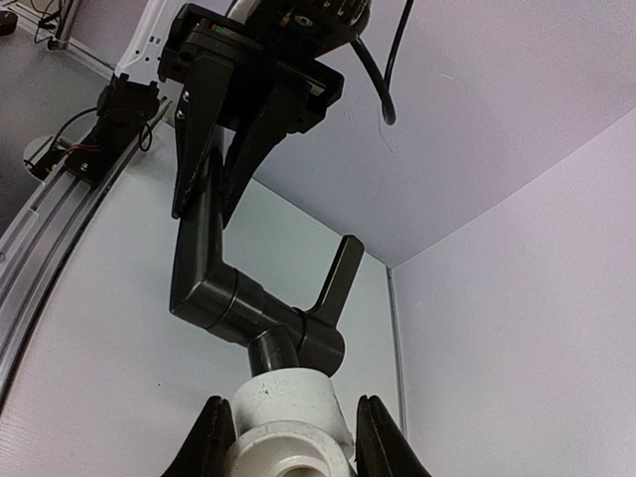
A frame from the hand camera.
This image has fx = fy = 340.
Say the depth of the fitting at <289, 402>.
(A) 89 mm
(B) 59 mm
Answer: A
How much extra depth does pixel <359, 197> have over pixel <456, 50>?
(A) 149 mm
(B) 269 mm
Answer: B
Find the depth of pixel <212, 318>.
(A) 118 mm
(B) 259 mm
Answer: A
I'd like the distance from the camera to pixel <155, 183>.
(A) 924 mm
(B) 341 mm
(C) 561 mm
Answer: C
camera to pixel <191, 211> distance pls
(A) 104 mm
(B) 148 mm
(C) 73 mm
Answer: B
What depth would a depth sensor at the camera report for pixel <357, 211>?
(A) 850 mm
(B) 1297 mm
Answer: A
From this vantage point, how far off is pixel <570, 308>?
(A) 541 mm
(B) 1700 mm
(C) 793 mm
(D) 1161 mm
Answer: A
